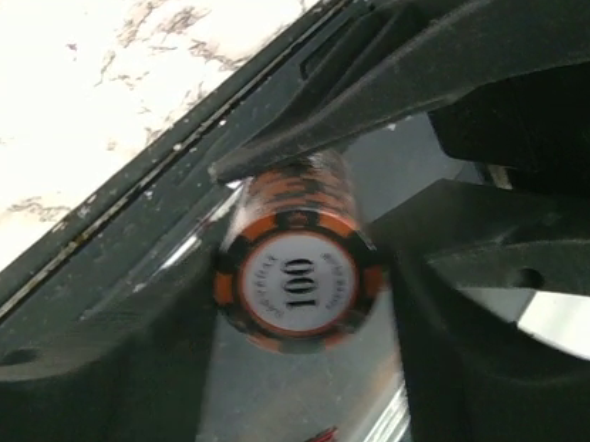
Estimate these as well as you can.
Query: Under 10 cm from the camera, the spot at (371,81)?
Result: No.
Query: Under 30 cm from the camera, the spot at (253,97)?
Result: No.
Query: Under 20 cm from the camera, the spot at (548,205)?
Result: Yes.
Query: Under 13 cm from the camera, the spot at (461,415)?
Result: Yes.
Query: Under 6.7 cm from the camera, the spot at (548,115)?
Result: No.
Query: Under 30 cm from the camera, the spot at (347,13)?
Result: No.
